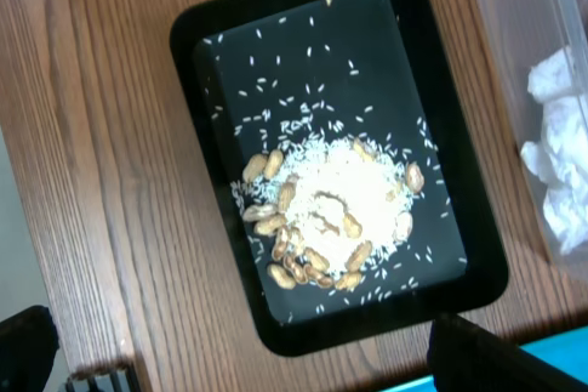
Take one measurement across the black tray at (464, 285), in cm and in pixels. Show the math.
Real size: about 19.3 cm
Opposite edges: (216, 192), (462, 117)
Size in the image = sqrt((462 - 216)^2 + (192 - 117)^2) = 257 px
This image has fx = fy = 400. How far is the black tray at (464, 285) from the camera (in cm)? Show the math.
Distance from the camera = focal length * real size / size in the image = 400 * 19.3 / 257 = 30.0 cm
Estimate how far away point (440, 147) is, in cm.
31.3
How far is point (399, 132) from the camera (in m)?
0.317
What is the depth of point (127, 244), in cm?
33.8
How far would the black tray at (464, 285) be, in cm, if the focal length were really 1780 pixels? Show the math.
Distance from the camera = focal length * real size / size in the image = 1780 * 19.3 / 257 = 133.7 cm
